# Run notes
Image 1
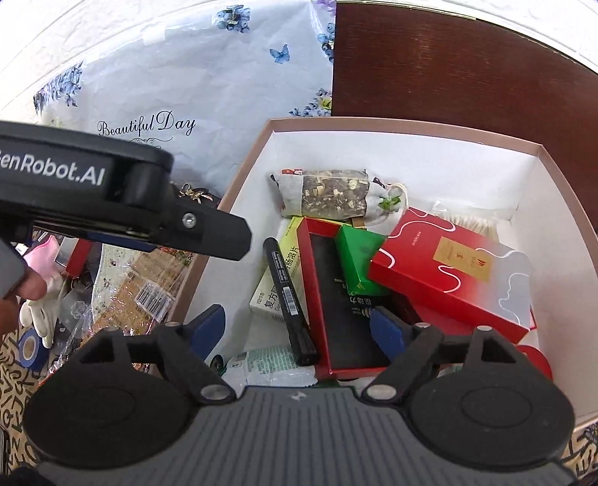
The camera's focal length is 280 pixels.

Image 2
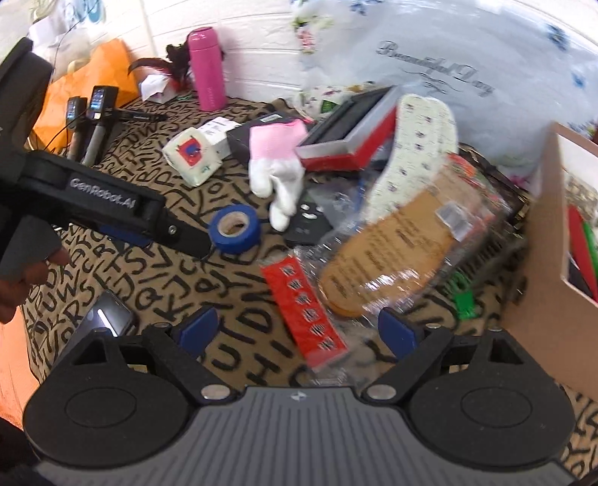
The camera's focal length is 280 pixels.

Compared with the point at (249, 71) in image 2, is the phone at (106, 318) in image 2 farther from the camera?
Nope

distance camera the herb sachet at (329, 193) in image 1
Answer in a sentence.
The herb sachet at (329, 193) in image 1 lies at roughly 10.6 inches from the camera.

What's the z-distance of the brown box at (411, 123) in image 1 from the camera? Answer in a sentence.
The distance between the camera and the brown box at (411, 123) in image 1 comes out to 9.3 inches.

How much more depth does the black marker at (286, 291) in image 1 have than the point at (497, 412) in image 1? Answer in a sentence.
The extra depth of the black marker at (286, 291) in image 1 over the point at (497, 412) in image 1 is 6.9 inches.

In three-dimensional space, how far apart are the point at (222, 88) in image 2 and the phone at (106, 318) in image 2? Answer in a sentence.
The distance of the point at (222, 88) in image 2 from the phone at (106, 318) in image 2 is about 20.2 inches.

